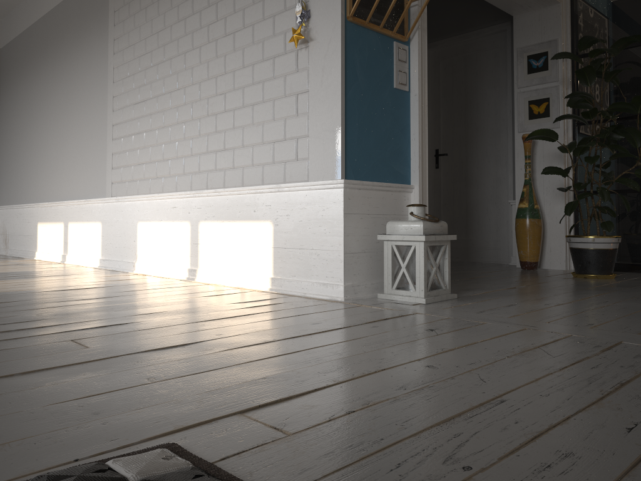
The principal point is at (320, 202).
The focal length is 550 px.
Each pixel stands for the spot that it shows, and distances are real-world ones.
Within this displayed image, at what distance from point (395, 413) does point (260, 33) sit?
2.58m

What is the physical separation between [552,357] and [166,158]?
10.0ft

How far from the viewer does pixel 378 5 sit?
2963 mm

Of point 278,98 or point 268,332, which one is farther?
point 278,98

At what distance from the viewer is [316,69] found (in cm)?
287

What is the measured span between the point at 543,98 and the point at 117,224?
147 inches

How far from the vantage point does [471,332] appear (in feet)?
6.27

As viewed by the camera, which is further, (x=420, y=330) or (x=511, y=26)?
(x=511, y=26)

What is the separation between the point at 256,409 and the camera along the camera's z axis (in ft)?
3.73

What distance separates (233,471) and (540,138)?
3720 mm

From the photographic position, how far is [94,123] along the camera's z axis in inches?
195

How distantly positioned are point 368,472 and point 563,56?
3922mm

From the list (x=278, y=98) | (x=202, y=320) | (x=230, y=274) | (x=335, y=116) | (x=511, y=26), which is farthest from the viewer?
(x=511, y=26)

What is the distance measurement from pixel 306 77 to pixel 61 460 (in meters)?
2.32

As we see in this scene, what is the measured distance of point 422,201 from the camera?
124 inches

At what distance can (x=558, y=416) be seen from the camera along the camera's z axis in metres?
1.09

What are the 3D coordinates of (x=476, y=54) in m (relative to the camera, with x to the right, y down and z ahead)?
(1.58, -1.50, 5.60)

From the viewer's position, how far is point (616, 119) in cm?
421

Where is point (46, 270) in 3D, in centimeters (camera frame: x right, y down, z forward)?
(-219, 55, 443)

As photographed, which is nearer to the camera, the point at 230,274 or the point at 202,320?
the point at 202,320

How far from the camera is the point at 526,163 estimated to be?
4.58 meters

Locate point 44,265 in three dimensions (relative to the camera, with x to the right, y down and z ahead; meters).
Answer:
(-2.52, 0.57, 5.05)

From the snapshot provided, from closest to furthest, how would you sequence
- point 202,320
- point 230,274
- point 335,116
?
point 202,320
point 335,116
point 230,274
